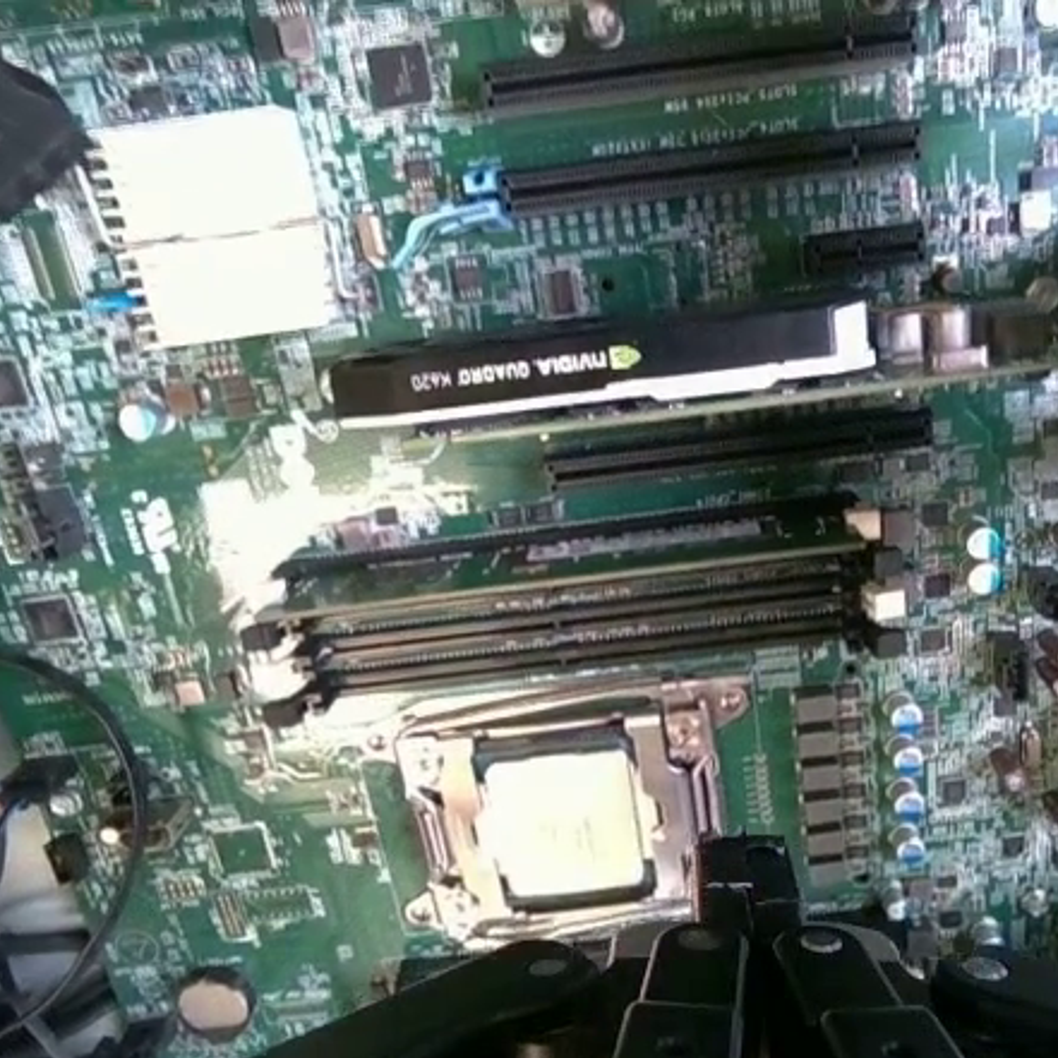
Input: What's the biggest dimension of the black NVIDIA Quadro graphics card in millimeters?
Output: roughly 88 mm
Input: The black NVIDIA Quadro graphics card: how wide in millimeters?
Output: roughly 13 mm
